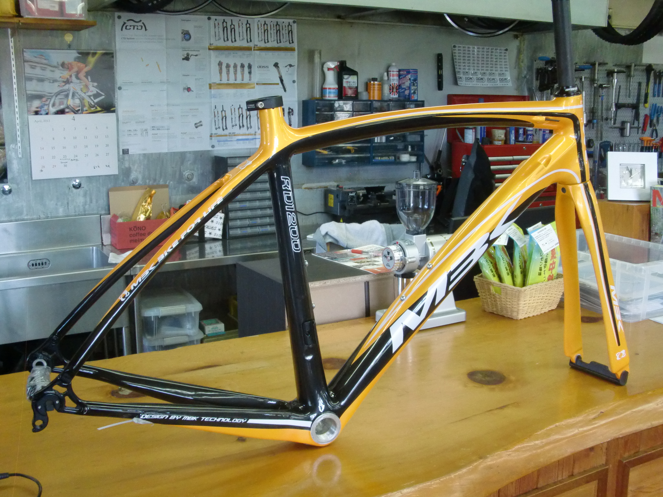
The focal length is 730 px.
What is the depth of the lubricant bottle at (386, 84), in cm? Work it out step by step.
Edges: (385, 72), (385, 100)
True span across the view ≈ 16.3 cm
Span in the image = 100 - 72 = 28 px
Distance from the camera = focal length × true span / span in the image = 730 × 16.3 / 28 = 425.0 cm
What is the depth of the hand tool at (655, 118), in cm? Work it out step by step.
Edges: (657, 104), (651, 137)
True span across the view ≈ 25.1 cm
Span in the image = √((657 - 651)² + (137 - 104)²) = 34 px
Distance from the camera = focal length × true span / span in the image = 730 × 25.1 / 34 = 538.9 cm
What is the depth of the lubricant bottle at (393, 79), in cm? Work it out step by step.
Edges: (393, 63), (393, 99)
True span across the view ≈ 20.8 cm
Span in the image = 99 - 63 = 36 px
Distance from the camera = focal length × true span / span in the image = 730 × 20.8 / 36 = 421.8 cm
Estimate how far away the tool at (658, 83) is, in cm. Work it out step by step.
Edges: (657, 69), (657, 97)
True span across the view ≈ 20.6 cm
Span in the image = 97 - 69 = 28 px
Distance from the camera = focal length × true span / span in the image = 730 × 20.6 / 28 = 537.1 cm
